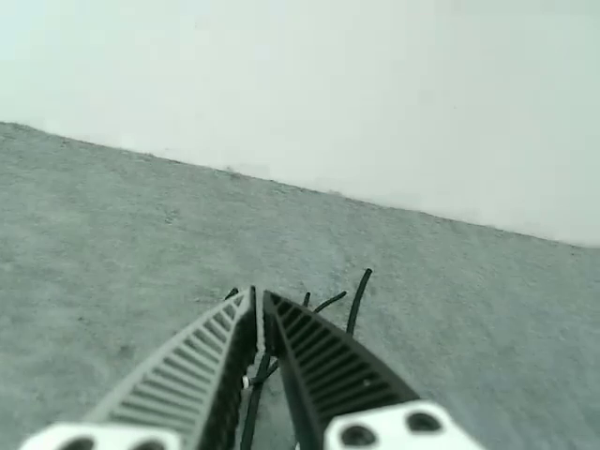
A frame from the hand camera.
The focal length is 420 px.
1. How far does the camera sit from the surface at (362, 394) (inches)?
3.3 in
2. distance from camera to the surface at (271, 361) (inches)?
10.8 in
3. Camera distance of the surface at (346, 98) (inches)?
17.0 in
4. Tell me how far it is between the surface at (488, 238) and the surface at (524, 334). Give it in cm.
17.1 cm
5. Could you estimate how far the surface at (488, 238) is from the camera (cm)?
54.2 cm
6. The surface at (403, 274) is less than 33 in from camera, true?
yes
